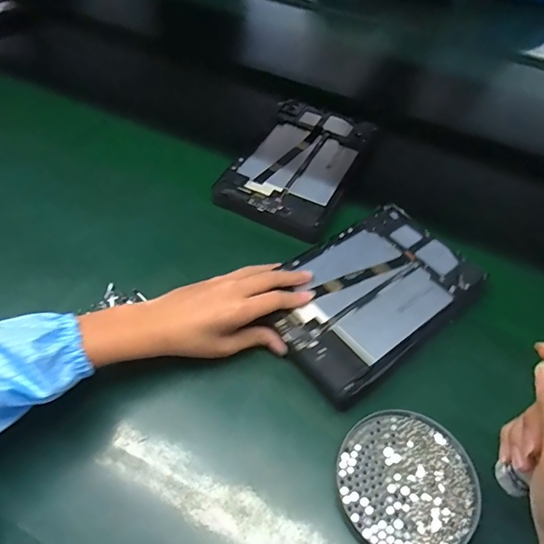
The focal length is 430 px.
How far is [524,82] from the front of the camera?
908 mm

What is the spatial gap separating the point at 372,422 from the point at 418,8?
98.4cm

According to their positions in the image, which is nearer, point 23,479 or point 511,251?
point 23,479

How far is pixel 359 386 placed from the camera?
15.41 inches

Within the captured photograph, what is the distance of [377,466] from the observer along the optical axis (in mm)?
371

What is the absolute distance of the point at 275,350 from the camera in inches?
17.06

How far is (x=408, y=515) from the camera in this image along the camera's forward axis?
34.7cm

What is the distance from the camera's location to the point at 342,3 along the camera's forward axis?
1.065 m

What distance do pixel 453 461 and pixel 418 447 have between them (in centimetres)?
3.0

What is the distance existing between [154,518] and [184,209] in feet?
1.218

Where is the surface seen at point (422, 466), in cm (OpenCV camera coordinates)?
(12.8, 16.6, 37.0)

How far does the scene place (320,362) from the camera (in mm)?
396

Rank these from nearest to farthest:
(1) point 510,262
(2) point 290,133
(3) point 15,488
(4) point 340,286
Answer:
(3) point 15,488
(4) point 340,286
(1) point 510,262
(2) point 290,133

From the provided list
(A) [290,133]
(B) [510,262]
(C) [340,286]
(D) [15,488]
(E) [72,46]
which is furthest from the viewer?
(E) [72,46]

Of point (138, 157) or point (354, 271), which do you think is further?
point (138, 157)

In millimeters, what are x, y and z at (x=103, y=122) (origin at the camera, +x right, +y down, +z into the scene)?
(-227, -201, 585)

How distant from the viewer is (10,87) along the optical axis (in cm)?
80.8

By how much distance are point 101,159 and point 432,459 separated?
0.528 meters

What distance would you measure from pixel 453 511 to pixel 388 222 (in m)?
0.315

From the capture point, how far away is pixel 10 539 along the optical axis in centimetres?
34.2

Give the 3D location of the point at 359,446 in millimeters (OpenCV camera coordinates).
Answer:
(77, 153, 379)

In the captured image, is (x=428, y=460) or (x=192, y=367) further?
(x=192, y=367)

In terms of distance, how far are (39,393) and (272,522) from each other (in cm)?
20.9
